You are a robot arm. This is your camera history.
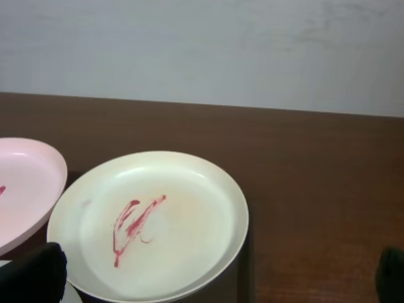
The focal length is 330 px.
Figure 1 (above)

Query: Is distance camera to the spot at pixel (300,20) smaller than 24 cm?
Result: No.
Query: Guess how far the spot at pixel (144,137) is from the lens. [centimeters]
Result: 51.2
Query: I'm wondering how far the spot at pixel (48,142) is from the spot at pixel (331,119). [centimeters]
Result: 48.0
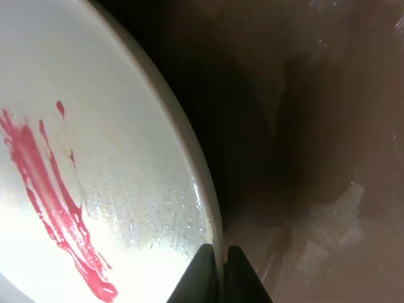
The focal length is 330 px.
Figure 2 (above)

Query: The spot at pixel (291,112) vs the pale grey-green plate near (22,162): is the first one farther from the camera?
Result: No.
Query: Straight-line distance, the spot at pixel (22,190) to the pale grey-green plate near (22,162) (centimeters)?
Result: 1.2
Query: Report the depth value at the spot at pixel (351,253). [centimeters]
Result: 9.9
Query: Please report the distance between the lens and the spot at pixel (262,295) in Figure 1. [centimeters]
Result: 27.6
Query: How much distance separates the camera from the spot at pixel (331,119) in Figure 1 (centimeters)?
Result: 59.1
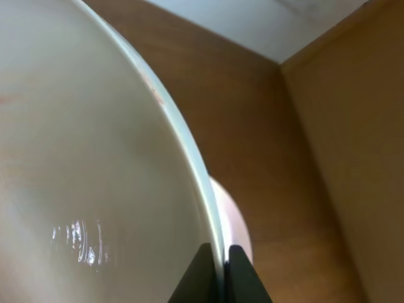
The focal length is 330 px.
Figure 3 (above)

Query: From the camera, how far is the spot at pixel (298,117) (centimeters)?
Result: 75.6
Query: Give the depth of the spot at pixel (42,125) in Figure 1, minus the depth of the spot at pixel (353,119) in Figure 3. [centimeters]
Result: -12.6
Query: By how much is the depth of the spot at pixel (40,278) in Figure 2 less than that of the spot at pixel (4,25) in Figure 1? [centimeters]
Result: 44.8
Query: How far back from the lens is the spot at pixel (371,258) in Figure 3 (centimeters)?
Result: 62.6
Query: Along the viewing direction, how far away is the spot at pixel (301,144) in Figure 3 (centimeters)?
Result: 70.7
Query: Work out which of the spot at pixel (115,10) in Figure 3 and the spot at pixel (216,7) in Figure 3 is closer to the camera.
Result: spot at pixel (115,10) in Figure 3
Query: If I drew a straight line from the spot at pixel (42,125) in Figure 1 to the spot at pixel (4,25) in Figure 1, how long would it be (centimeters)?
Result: 21.9
